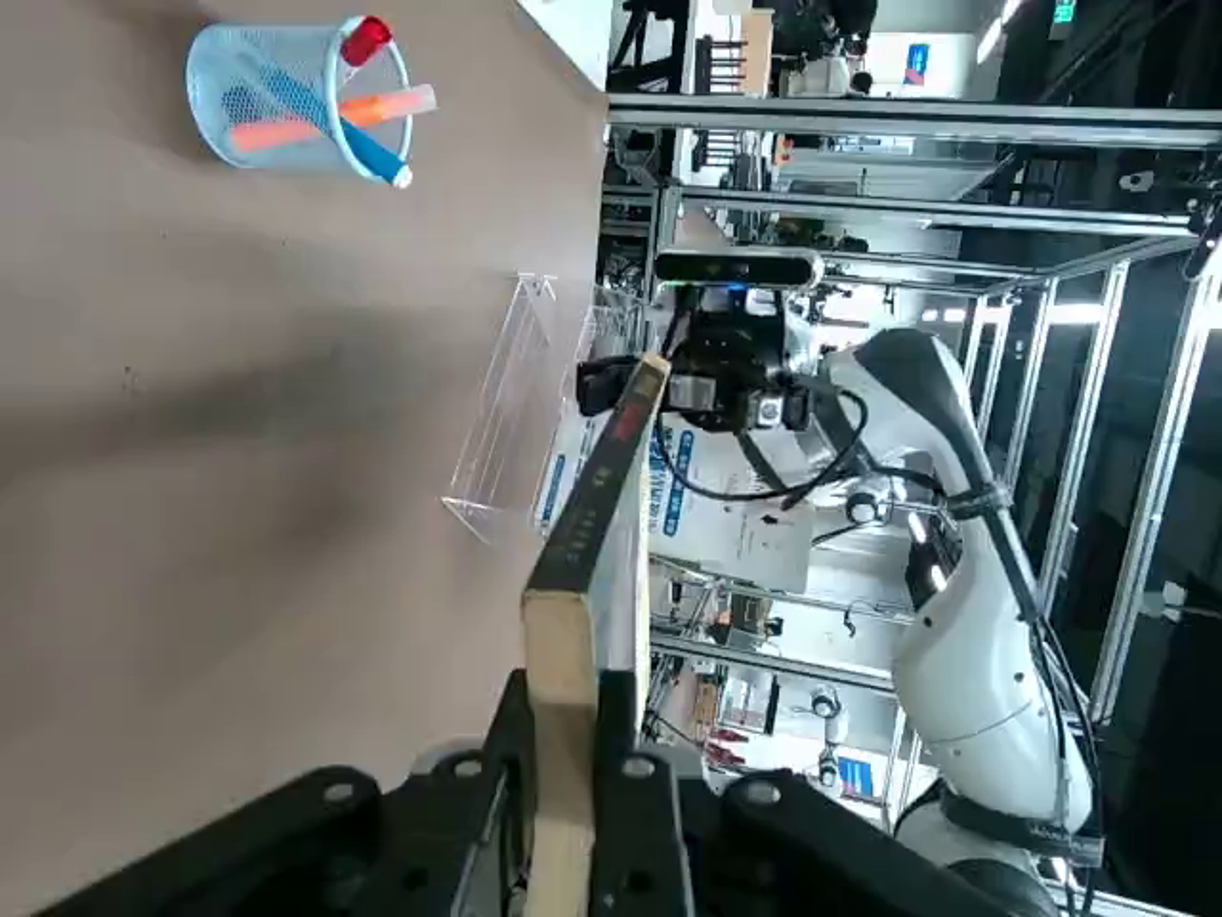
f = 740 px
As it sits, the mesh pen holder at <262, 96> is 10.9 cm tall.
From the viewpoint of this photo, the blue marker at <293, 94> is 42.7 cm away.
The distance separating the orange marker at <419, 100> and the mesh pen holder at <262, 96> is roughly 9.2 cm.
